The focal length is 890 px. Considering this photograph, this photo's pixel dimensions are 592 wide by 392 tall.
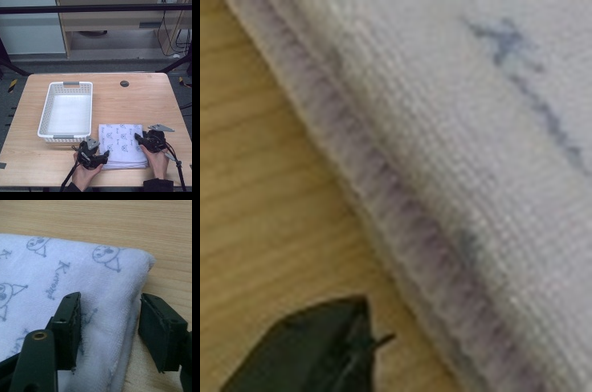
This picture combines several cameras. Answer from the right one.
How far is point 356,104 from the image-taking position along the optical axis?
96 mm

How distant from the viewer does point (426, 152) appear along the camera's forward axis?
0.09 metres

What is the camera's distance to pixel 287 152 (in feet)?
0.43

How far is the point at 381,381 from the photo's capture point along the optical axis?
0.365 ft

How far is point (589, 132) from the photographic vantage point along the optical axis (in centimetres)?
9.3

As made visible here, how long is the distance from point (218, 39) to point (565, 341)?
87mm

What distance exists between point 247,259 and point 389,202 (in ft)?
0.10

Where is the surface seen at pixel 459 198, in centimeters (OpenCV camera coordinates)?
(0.6, 0.0, 8.6)

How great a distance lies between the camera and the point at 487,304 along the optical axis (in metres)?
0.09

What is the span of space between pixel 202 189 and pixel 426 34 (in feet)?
0.15

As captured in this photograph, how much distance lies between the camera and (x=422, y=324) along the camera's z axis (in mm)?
114

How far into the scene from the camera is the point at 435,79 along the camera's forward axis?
0.299 ft

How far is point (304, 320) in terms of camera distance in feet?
0.29

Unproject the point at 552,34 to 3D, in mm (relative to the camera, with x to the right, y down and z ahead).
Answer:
(18, -18, 100)

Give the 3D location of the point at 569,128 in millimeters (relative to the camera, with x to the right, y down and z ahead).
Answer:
(18, -7, 93)
